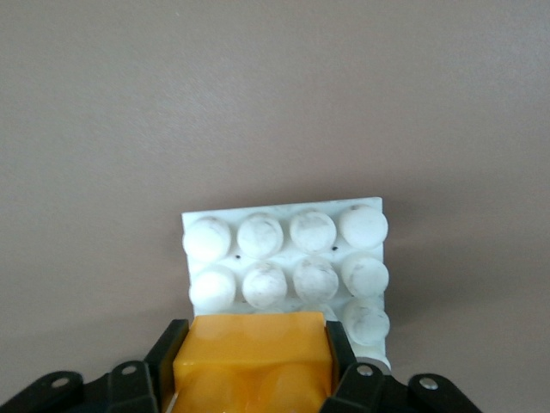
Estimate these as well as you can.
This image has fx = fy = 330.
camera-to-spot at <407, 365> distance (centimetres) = 24.3
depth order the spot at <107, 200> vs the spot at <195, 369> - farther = spot at <107, 200>
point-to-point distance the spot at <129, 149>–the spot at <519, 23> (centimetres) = 25.9
